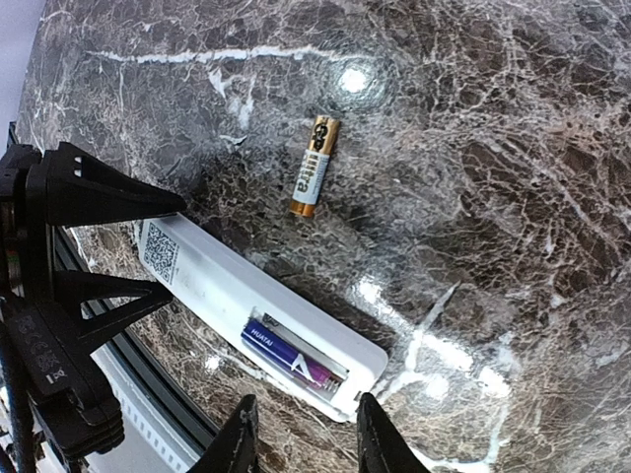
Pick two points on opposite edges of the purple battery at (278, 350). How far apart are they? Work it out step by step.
Real size ≈ 4.3 cm
Edge pixels: (244, 327), (325, 382)
Apparent size = √((325 - 244)² + (382 - 327)²) = 98 px
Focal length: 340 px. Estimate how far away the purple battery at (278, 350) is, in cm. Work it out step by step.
Depth = focal length · real size / apparent size = 340 · 4.3 / 98 = 14.9 cm
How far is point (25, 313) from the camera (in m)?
0.08
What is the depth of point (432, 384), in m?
0.13
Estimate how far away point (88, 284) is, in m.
0.18
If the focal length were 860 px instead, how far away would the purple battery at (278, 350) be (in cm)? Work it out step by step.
Depth = focal length · real size / apparent size = 860 · 4.3 / 98 = 37.7 cm
